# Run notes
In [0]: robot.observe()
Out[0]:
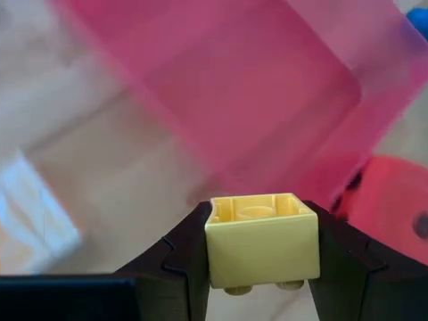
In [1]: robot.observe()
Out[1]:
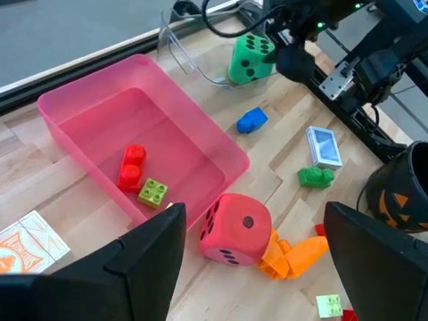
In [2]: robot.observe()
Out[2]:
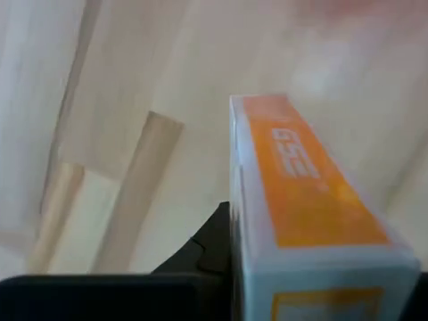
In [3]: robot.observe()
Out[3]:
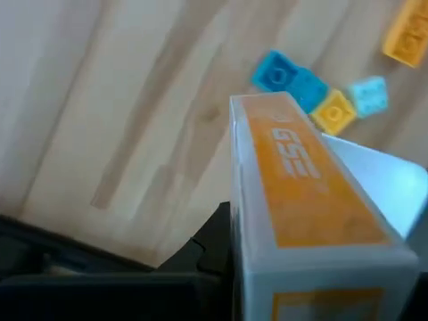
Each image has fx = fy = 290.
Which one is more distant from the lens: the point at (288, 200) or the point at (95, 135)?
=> The point at (95, 135).
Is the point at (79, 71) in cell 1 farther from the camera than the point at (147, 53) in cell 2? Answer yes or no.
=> Yes.
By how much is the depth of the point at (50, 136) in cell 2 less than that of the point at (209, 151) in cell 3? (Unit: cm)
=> 10.6 cm.
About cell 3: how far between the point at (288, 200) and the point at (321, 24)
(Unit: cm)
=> 25.5 cm.
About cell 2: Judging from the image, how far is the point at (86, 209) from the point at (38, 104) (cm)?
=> 7.3 cm.
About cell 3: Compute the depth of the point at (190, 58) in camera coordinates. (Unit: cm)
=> 26.3 cm.
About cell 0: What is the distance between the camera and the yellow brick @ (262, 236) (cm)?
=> 8.0 cm.
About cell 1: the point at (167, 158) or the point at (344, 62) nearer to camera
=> The point at (167, 158).
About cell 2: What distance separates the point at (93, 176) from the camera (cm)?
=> 19.3 cm.
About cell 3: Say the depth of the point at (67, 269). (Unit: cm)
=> 29.8 cm.
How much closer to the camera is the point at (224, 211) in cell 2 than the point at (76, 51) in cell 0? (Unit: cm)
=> 12.7 cm.
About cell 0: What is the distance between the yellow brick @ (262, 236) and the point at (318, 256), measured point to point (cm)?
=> 1.8 cm.
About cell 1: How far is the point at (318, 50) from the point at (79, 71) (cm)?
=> 62.4 cm.
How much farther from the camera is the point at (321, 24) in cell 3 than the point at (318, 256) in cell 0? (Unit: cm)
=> 18.1 cm.
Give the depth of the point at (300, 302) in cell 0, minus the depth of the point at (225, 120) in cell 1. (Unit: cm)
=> -33.4 cm.
